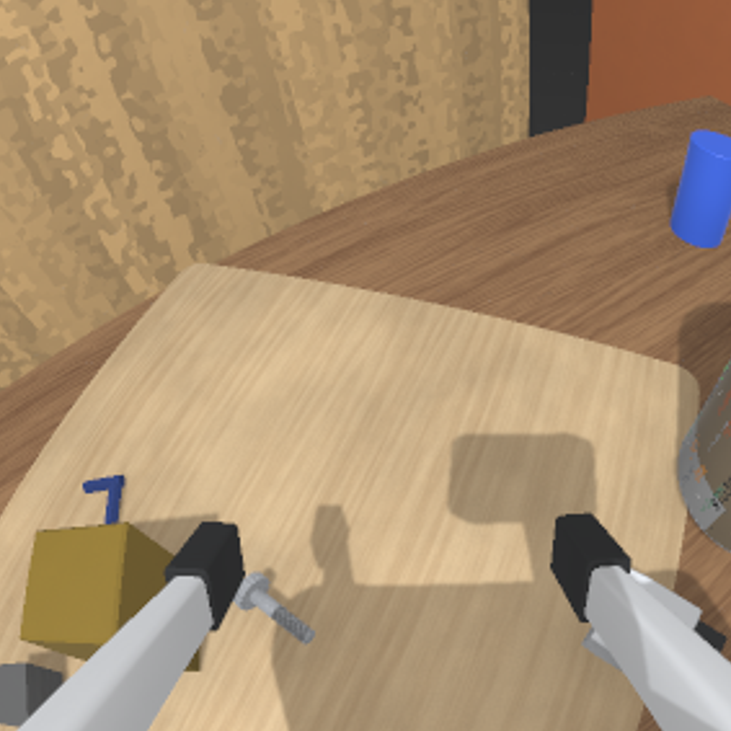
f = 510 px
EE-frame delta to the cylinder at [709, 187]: 165 millimeters right, 122 millimeters up and 137 millimeters forward
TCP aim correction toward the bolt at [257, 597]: 47 millimeters left and 42 millimeters down
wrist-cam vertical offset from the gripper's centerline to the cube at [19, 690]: 74 millimeters down
